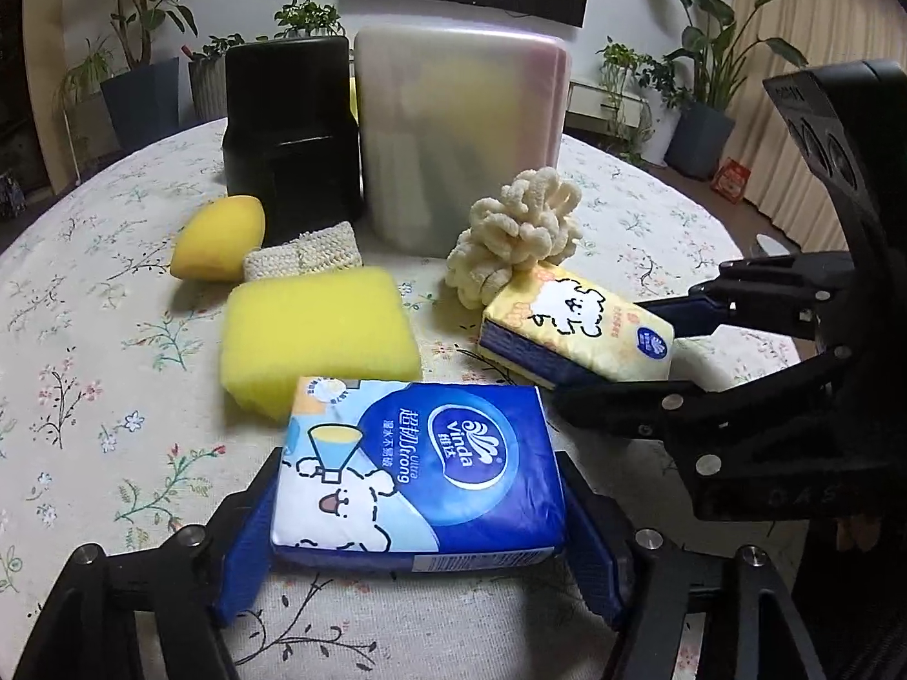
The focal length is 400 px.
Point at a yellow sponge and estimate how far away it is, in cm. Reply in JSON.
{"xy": [341, 324], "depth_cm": 12.9}
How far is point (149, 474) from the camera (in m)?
0.110
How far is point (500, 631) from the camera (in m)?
0.087
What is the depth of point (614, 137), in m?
1.945
